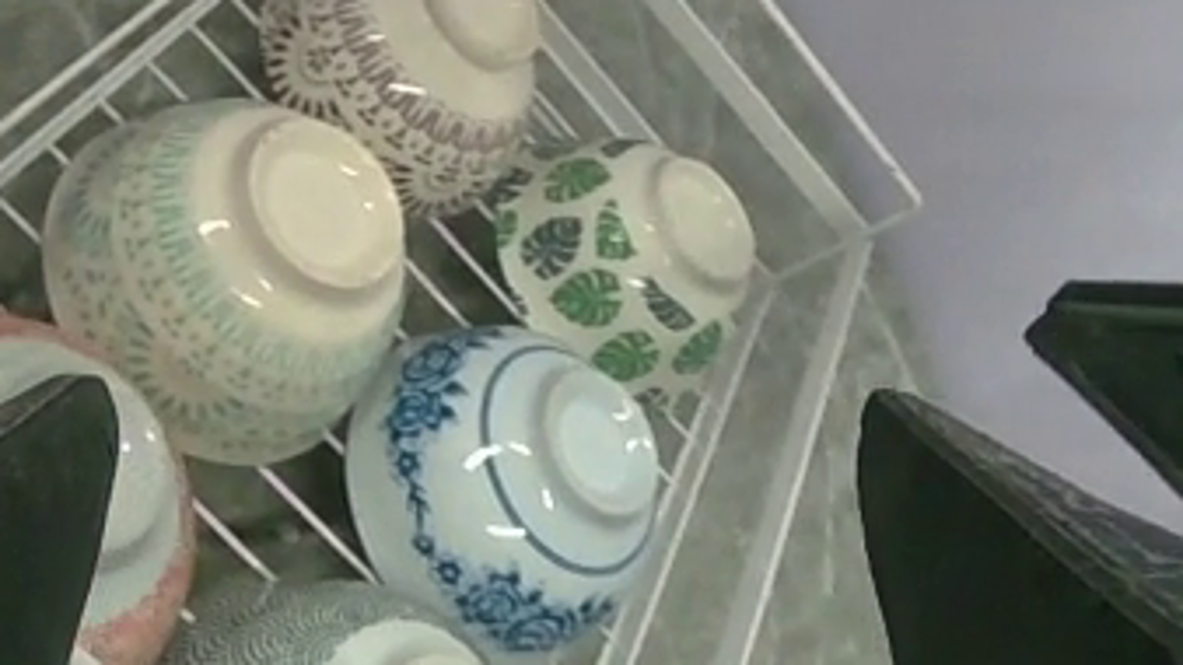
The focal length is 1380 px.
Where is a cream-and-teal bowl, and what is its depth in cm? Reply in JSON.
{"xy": [222, 232], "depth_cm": 37.0}
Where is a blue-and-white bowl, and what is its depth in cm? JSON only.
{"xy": [502, 456], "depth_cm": 41.2}
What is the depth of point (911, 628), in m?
0.131
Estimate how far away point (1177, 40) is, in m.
0.758
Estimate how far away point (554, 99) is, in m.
0.673
